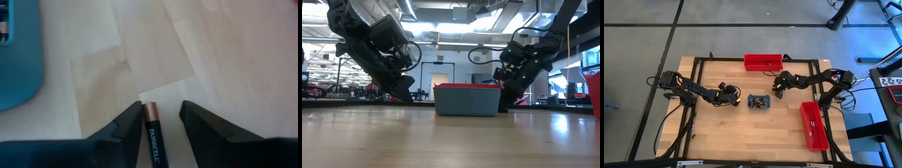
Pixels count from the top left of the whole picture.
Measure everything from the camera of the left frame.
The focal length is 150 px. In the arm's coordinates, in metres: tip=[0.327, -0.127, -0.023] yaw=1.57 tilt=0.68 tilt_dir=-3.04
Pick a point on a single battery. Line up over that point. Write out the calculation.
Single battery: at (152, 133)
Spot straight below the gripper: (163, 109)
Gap right in the image ≈ -0.007 m
Gap up in the image ≈ -0.016 m
Image right, in the arm's axes = (cos(yaw), sin(yaw)) = (cos(1.57), sin(1.57)) = (0.001, 1.000)
Image up, in the arm's axes = (-sin(yaw), cos(yaw)) = (-1.000, 0.001)
Move = gap right * image right + gap up * image up = -0.007 * (0.001, 1.000) + (-0.016) * (-1.000, 0.001) = (0.016, -0.007) m
New position = tip + move = (0.327, -0.127) + (0.016, -0.007) = (0.343, -0.134) m
Distance to move = sqrt(0.016^2 + (-0.007)^2) = 0.017 m
Lined up before the move (within 0.02 m)? 0.017 < 0.02, so yes
